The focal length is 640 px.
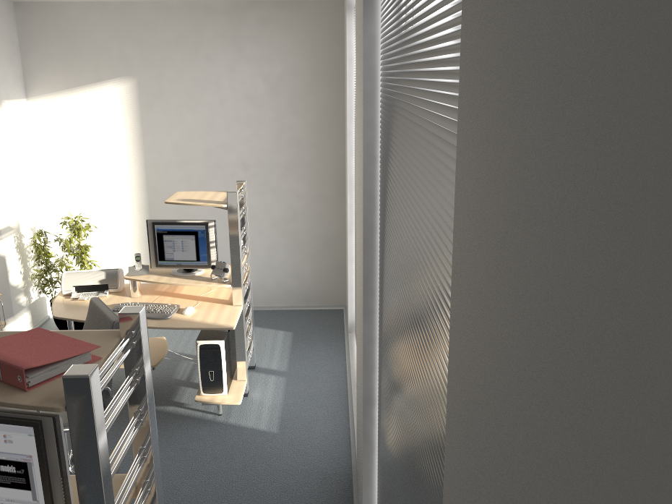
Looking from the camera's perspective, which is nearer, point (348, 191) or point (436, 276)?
point (436, 276)

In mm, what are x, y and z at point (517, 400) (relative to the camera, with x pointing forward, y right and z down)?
(440, 125, 102)

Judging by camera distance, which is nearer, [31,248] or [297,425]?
[297,425]

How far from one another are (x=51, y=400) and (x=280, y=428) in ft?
9.09

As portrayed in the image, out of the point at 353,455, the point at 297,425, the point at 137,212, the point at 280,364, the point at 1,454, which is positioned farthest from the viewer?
the point at 137,212

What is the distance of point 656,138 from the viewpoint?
0.81ft

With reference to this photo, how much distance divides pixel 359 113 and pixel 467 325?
242cm

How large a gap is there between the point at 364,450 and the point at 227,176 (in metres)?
3.86

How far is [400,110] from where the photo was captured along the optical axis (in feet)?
5.94

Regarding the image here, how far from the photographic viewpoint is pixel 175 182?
6.29 m

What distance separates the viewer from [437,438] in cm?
122

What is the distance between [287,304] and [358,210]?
3.54m

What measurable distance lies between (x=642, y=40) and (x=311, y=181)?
608 cm

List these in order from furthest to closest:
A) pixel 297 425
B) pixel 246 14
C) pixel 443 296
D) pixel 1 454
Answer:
pixel 246 14 → pixel 297 425 → pixel 1 454 → pixel 443 296

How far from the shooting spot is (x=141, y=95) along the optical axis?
19.9ft

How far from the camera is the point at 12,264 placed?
228 inches

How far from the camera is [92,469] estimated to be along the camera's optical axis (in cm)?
181

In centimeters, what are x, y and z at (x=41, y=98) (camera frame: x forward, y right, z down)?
(607, -277, -144)

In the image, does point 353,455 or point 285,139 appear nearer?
point 353,455

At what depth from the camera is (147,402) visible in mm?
2270

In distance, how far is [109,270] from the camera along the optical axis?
498 cm

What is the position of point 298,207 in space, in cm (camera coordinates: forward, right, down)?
(637, -37, -44)

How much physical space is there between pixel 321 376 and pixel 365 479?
2.12 meters
